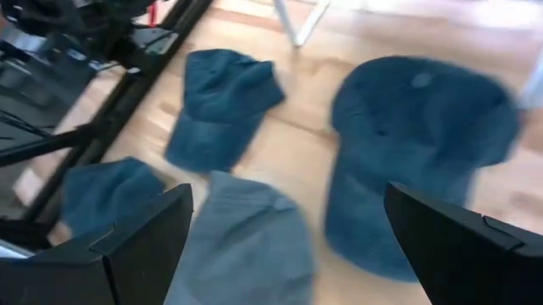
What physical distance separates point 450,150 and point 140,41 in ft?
1.745

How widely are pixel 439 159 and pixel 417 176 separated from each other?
0.107ft

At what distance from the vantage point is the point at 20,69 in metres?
2.397

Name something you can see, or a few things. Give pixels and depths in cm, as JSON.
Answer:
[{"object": "grey hat", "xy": [242, 249], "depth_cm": 30.6}, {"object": "dark blue hat", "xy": [407, 152], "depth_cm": 29.6}]

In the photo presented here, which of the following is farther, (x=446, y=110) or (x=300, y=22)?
(x=300, y=22)

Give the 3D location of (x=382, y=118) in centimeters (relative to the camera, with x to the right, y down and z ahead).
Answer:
(13.5, -4.1, 33.1)

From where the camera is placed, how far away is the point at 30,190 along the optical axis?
57.7cm

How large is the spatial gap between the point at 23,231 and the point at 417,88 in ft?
2.136

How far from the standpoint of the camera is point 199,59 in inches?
18.58

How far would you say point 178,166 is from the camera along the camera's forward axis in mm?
415

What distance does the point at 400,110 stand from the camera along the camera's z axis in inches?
12.65

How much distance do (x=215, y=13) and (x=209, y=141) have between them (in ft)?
1.048

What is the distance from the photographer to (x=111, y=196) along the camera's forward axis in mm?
420

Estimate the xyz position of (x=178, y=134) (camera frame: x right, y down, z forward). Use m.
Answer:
(-0.140, -0.028, 0.431)

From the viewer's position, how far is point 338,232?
29.6cm

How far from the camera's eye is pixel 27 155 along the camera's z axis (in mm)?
428

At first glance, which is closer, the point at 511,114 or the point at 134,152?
the point at 511,114
